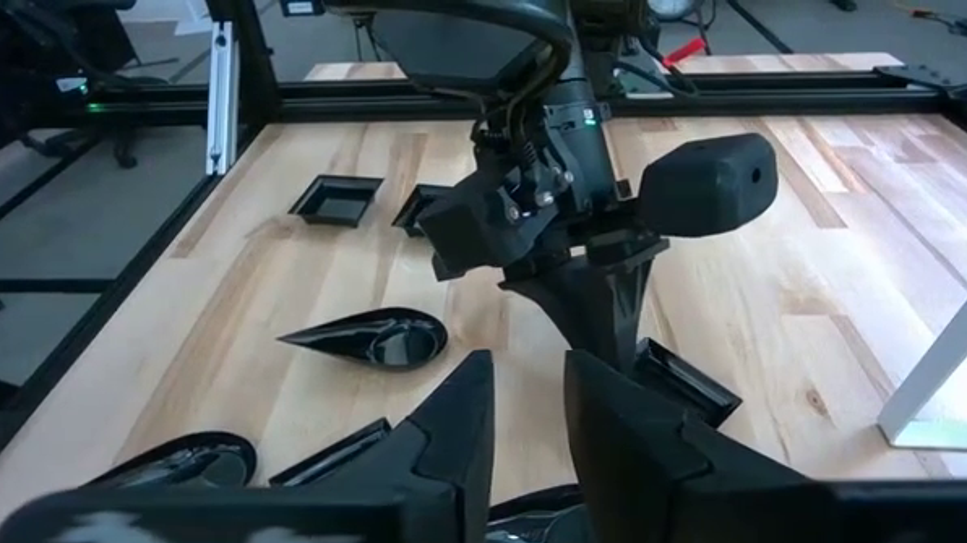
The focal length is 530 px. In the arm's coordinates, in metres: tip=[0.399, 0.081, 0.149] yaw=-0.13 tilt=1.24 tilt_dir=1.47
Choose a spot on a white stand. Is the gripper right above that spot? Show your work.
White stand: pixel (909, 431)
Spot straight below the gripper: below the picture
Gap right in the picture ~ 0.194 m
Gap up in the picture ~ 0.090 m
Picture right, in the arm's axes = (cos(yaw), sin(yaw)) = (cos(-0.13), sin(-0.13)) = (0.992, -0.130)
Picture up, in the arm's axes = (-sin(yaw), cos(yaw)) = (0.130, 0.992)
Move = gap right * picture right + gap up * picture up = 0.194 * (0.992, -0.130) + 0.090 * (0.130, 0.992) = (0.204, 0.064) m
New position = tip + move = (0.399, 0.081) + (0.204, 0.064) = (0.603, 0.145) m
Distance to move = sqrt(0.204**2 + 0.064**2) = 0.214 m
Lined up (within 0.02 m)? 0.214 >= 0.02, so no
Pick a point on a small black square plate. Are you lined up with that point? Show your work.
Small black square plate: pixel (333, 203)
Spot straight below the gripper: below the picture
Gap right in the picture ~ -0.158 m
Gap up in the picture ~ 0.320 m
Picture right, in the arm's axes = (cos(yaw), sin(yaw)) = (cos(-0.13), sin(-0.13)) = (0.992, -0.130)
Picture up, in the arm's axes = (-sin(yaw), cos(yaw)) = (0.130, 0.992)
Move = gap right * picture right + gap up * picture up = -0.158 * (0.992, -0.130) + 0.320 * (0.130, 0.992) = (-0.115, 0.338) m
New position = tip + move = (0.399, 0.081) + (-0.115, 0.338) = (0.284, 0.419) m
Distance to move = sqrt((-0.115)**2 + 0.338**2) = 0.357 m
Lined up (within 0.02 m)? 0.357 >= 0.02, so no
